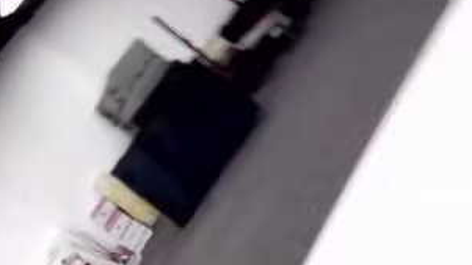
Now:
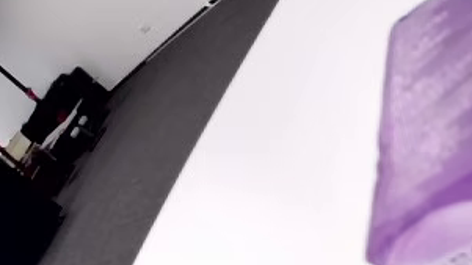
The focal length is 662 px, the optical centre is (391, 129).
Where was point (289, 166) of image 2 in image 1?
out of view
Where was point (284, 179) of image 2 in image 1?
out of view
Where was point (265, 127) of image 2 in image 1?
out of view
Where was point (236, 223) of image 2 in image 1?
out of view
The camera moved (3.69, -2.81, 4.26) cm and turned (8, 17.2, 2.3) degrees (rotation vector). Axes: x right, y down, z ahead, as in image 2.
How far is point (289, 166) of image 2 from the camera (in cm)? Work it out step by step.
Match in image 1: out of view, so can't triangulate
Depth by eye ≈ 38.4 cm
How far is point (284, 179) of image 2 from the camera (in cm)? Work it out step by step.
Match in image 1: out of view, so can't triangulate
Depth by eye ≈ 37.8 cm
